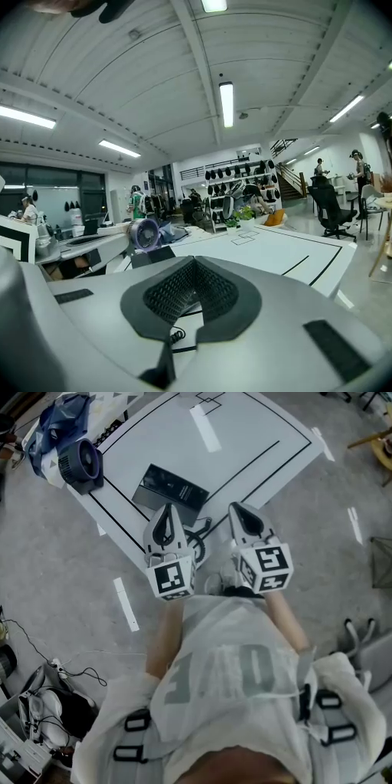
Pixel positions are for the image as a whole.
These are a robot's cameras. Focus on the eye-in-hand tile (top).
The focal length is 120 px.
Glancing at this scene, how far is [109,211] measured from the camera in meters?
3.190

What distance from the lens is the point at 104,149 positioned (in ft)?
8.109

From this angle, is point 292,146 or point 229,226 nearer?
point 229,226

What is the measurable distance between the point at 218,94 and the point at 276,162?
4.933m

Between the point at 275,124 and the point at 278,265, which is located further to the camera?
the point at 275,124

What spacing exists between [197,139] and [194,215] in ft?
7.051

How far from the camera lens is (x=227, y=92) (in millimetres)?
1300

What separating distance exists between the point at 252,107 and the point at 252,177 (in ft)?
5.301

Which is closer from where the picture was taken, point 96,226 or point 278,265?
point 278,265

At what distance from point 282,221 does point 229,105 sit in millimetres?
2263

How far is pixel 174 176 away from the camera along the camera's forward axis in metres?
5.075

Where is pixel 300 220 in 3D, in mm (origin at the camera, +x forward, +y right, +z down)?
(2389, 2734, 617)

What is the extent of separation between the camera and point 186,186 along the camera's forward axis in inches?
206.65

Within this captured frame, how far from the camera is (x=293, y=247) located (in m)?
0.291

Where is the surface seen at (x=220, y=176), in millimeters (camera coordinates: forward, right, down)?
(2909, 614, -519)

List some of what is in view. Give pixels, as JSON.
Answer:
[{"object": "telephone", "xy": [152, 255]}]

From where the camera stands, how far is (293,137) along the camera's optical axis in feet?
9.142

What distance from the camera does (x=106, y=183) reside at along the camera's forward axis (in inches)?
128.51
